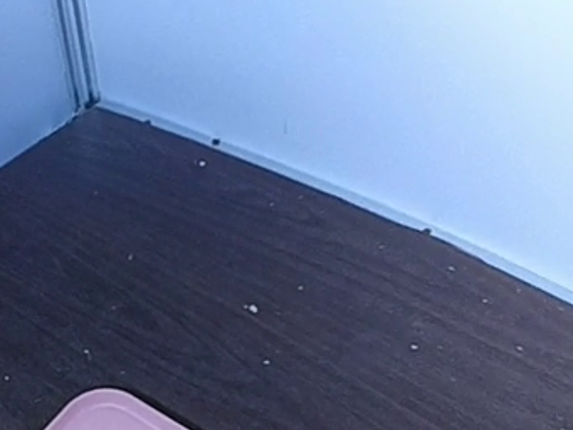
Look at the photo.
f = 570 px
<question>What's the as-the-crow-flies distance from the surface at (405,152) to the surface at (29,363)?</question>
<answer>Roughly 40.0 centimeters in a straight line.</answer>
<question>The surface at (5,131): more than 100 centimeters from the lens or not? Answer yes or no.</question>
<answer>no</answer>
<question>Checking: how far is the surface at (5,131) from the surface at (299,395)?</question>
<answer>50.4 centimeters or so.</answer>
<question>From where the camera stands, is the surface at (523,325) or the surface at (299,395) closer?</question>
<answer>Looks like the surface at (299,395).</answer>
